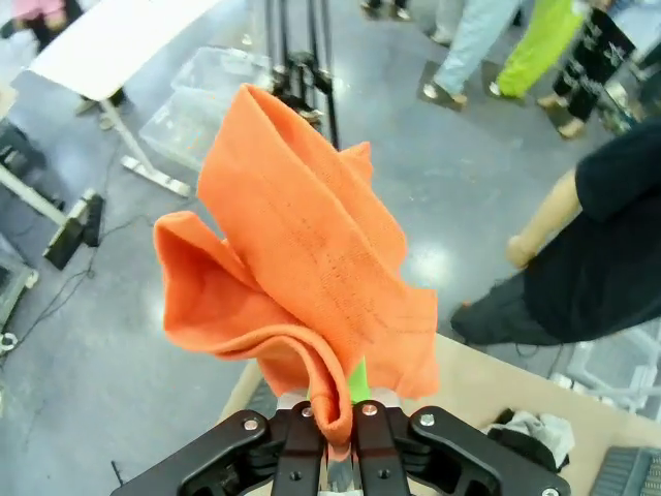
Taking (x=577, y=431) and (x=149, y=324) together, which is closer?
(x=577, y=431)

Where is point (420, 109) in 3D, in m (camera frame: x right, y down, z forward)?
(0.535, -0.815, 2.016)

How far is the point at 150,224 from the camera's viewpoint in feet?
5.745

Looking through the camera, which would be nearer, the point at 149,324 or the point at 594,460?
the point at 594,460

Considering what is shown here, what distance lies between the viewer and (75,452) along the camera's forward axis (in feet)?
4.439

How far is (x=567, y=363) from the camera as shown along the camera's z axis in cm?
153.6

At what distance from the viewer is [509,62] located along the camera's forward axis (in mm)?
1903

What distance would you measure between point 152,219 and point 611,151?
1.875 metres

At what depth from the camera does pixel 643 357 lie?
147.1 cm

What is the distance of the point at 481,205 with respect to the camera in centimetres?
181.1

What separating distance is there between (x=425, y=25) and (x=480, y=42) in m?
0.984

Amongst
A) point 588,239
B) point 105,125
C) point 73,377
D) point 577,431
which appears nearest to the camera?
point 588,239

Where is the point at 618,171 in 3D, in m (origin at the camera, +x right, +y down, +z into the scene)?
(0.444, -0.121, 0.440)

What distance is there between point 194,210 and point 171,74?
1078 millimetres

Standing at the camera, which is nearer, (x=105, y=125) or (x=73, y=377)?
(x=73, y=377)

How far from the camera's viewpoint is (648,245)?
438mm

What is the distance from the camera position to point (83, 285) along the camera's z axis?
1.637 meters

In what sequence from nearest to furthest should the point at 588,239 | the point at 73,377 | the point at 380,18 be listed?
the point at 588,239 → the point at 73,377 → the point at 380,18

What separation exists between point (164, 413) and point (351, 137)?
1651 mm

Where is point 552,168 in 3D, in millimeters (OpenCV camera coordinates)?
(1325, -479, 1905)

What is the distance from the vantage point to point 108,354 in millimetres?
1529

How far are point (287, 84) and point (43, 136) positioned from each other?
6.647 feet

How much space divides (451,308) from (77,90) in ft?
5.739
